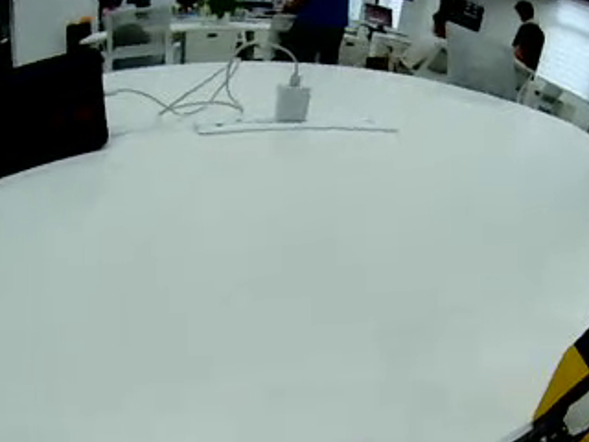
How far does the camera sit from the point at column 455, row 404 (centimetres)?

roughly 17.7 centimetres

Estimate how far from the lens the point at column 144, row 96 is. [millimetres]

roughly 656 millimetres

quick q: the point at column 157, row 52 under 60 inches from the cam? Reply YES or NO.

NO

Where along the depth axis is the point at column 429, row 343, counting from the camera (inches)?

roughly 8.4 inches

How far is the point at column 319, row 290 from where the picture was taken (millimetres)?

roughly 245 millimetres

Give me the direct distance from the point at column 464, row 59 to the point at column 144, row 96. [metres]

roughly 1.482 metres

